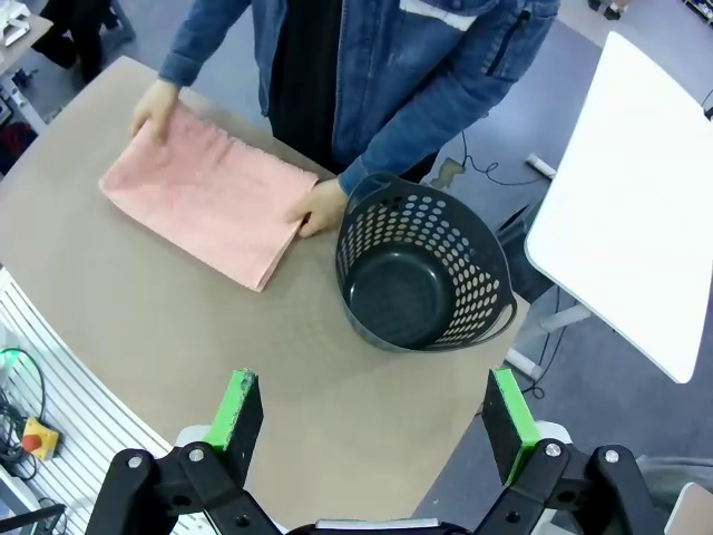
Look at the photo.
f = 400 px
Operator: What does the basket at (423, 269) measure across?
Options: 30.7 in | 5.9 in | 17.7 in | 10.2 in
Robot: 10.2 in
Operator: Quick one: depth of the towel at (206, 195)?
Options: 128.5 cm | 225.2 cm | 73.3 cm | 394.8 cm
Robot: 73.3 cm
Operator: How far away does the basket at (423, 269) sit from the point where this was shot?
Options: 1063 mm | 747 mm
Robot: 747 mm
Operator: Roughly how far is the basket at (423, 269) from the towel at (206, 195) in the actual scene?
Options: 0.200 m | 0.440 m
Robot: 0.440 m
